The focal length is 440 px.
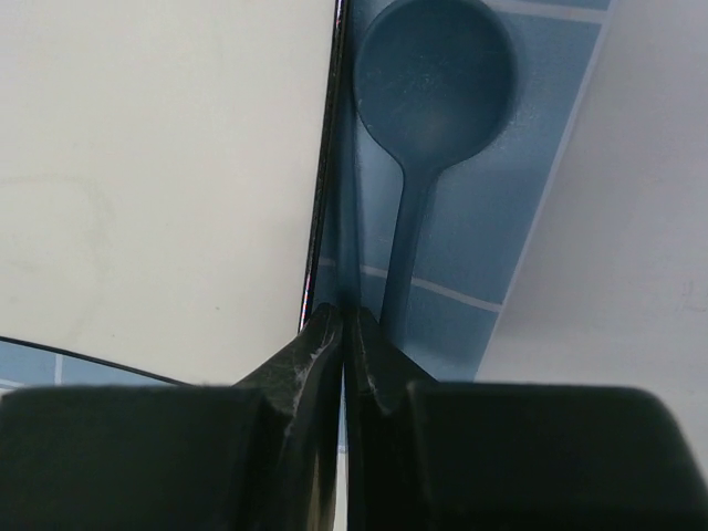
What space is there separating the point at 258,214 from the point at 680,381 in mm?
160

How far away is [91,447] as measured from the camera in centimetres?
3.1

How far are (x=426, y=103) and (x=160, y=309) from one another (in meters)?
0.111

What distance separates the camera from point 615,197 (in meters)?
0.129

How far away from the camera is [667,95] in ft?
0.377

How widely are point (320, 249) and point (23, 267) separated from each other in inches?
4.28

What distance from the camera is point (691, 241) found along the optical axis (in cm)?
13.2

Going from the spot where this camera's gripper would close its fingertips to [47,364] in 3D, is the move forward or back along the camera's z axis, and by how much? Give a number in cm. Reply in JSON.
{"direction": "forward", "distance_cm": 3.1}

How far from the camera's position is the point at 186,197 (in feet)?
0.438

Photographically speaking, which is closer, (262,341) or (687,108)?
(687,108)

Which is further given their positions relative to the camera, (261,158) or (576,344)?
(576,344)

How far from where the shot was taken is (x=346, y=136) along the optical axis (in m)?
0.123

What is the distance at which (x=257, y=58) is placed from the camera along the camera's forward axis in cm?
11.2

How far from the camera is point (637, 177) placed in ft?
0.411

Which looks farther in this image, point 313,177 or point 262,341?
point 262,341

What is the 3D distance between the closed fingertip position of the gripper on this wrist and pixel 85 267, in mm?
92

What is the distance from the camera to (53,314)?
0.161 meters

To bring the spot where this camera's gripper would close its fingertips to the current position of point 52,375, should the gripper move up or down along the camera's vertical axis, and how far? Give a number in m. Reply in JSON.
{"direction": "down", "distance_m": 0.030}

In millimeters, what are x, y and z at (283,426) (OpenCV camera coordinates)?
(-7, 17, 45)

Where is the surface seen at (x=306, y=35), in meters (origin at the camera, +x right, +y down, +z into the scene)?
(-0.011, -0.057, 0.108)

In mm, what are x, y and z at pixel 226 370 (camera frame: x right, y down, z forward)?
(-45, 39, 156)

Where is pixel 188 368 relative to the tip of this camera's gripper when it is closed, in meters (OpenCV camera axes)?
(-0.057, 0.021, 0.010)

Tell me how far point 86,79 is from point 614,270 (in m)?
0.170

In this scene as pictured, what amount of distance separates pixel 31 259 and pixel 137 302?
0.041 metres
